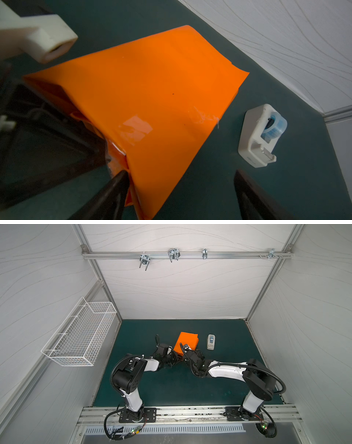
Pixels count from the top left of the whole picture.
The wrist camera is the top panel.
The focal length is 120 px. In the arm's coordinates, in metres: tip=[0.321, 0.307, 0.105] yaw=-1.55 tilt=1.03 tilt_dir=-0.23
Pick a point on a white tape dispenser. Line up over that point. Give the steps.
White tape dispenser: at (260, 135)
Going straight down, the gripper lands at: (152, 179)
Offset right in the picture ≈ 0.210 m
Offset up in the picture ≈ 0.079 m
Picture right, in the arm's axes = (cos(yaw), sin(yaw)) = (cos(-1.55), sin(-1.55)) = (0.021, -1.000)
Picture up, in the arm's axes = (-sin(yaw), cos(yaw)) = (1.000, 0.021)
Move = offset right × picture right + offset up × picture up = 0.210 × (0.021, -1.000) + 0.079 × (1.000, 0.021) = (0.083, -0.208) m
Target = tip + move = (0.321, 0.307) + (0.083, -0.208) = (0.404, 0.099) m
Distance to move = √(0.083² + (-0.208)²) = 0.224 m
Lined up before moving (within 0.02 m)? 0.224 ≥ 0.02, so no
